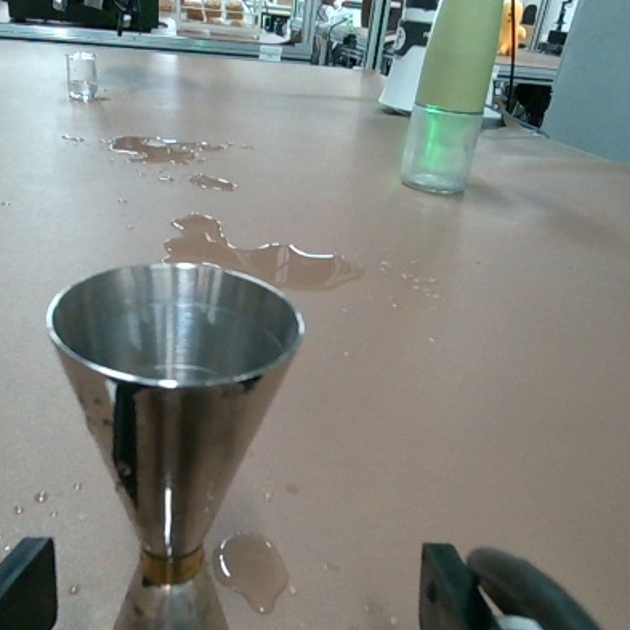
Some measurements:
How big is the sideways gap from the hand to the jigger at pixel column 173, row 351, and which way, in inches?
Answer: Left 0.5 inches.
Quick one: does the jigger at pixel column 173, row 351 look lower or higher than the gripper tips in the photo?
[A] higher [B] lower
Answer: A
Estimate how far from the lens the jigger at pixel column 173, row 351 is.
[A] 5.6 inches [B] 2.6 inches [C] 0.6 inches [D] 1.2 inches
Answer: A
